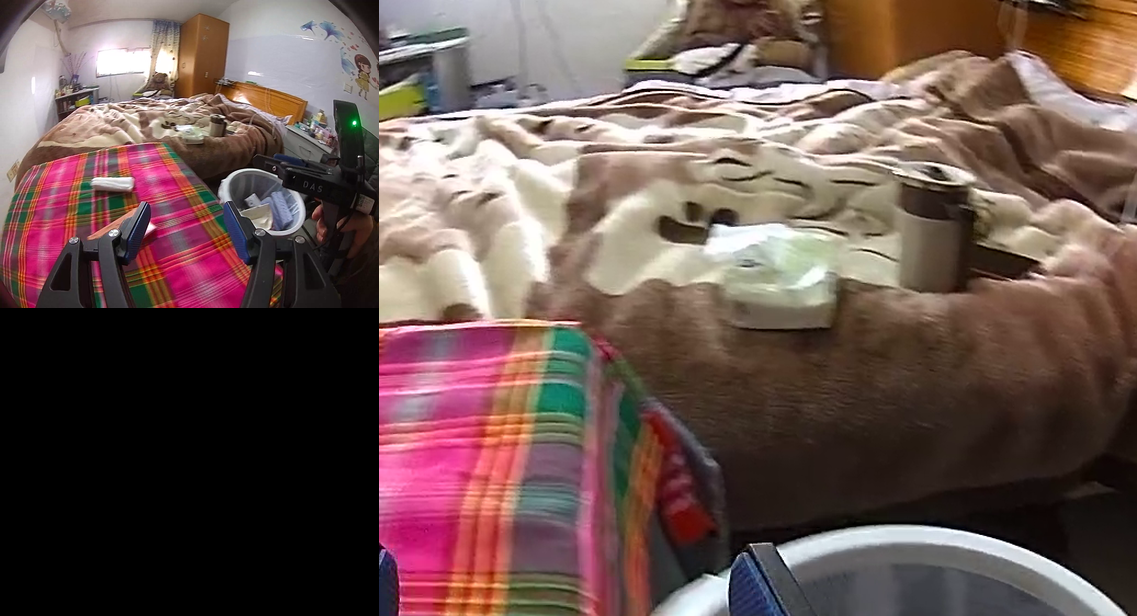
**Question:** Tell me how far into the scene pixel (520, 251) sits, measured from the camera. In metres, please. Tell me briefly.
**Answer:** Along the camera's viewing axis, pixel (520, 251) is 0.725 m out.

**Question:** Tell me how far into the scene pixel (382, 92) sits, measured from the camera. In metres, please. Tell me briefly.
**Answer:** Along the camera's viewing axis, pixel (382, 92) is 2.026 m out.

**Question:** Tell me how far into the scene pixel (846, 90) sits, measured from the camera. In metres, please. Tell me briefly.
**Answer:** Along the camera's viewing axis, pixel (846, 90) is 1.655 m out.

